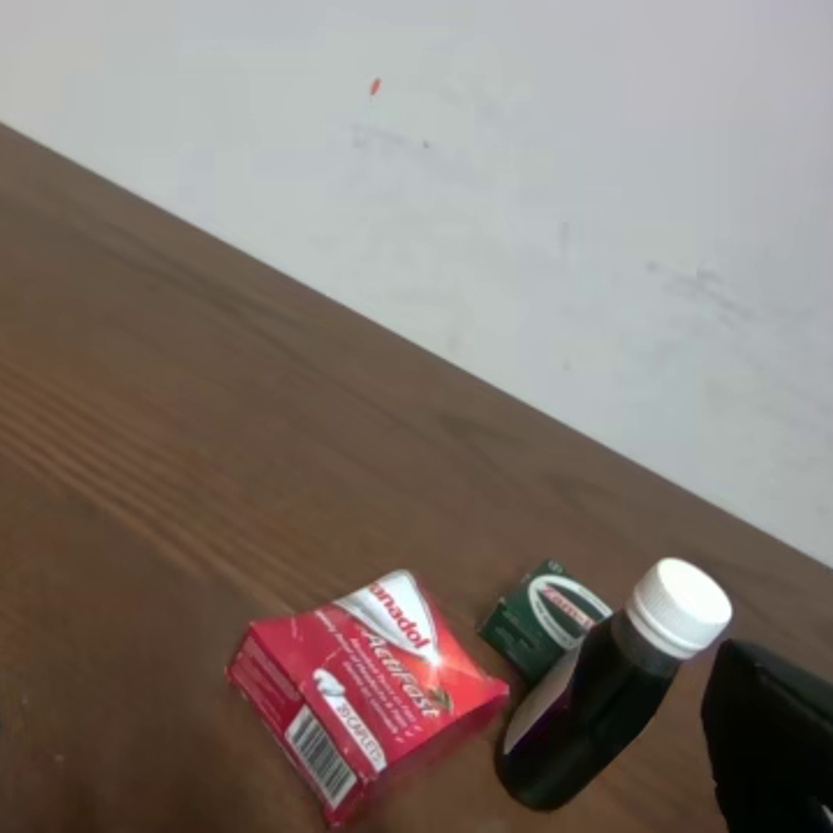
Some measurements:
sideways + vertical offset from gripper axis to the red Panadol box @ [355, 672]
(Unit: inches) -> 0.4 inches to the right, 5.1 inches down
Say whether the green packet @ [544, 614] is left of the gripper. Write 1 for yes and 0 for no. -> 0
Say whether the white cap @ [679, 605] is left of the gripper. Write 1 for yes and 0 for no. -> 0
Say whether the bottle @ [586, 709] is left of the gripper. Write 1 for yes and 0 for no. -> 0
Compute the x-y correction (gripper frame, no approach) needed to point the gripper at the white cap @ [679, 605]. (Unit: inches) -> 4.7 inches to the right, 3.9 inches down
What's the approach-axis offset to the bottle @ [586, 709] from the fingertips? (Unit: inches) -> 5.1 inches
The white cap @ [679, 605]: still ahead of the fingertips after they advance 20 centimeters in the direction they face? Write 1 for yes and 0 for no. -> 0
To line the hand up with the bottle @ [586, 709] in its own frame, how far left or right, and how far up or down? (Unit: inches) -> 3.7 inches to the right, 5.7 inches down
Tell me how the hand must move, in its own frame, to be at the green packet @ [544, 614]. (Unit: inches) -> 4.0 inches to the right, 6.7 inches down, 8.3 inches forward
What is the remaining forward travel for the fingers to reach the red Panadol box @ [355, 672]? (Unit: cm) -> 13.4 centimeters
